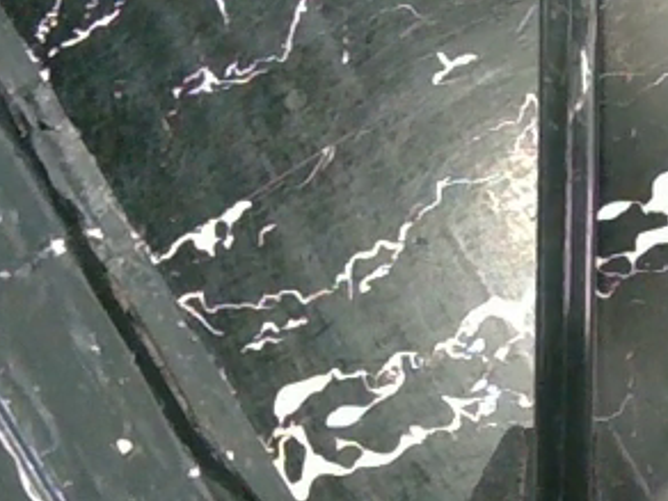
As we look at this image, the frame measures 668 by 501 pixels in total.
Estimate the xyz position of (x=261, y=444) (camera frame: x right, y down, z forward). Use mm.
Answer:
(-25, 72, 377)

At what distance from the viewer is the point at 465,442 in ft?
1.116

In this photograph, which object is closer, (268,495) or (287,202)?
(287,202)

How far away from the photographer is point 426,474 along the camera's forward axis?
34.8cm

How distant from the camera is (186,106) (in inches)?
14.34

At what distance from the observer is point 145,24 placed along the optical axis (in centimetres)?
36.6

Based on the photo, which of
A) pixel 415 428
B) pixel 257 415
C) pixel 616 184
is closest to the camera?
pixel 616 184

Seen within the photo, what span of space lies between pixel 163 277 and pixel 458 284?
11.2 cm

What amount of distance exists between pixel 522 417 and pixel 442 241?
0.065 metres

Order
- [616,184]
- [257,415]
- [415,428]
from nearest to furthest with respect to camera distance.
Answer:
[616,184]
[415,428]
[257,415]

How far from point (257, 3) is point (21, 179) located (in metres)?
0.117

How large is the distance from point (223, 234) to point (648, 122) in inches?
6.05

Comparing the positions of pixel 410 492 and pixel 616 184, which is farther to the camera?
pixel 410 492

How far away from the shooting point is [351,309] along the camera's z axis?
35.0 centimetres

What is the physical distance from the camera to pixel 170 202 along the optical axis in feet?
1.223

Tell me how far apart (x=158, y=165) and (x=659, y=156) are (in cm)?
17.5

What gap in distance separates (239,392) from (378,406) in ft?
0.176

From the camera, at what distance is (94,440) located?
406 millimetres

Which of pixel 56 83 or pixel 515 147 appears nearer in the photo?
pixel 515 147

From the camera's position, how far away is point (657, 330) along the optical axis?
0.306m

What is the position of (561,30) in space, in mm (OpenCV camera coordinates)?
(21, -20, 90)

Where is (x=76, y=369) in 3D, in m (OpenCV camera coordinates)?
(-0.094, 0.046, 0.404)

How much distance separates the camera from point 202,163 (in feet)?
1.198
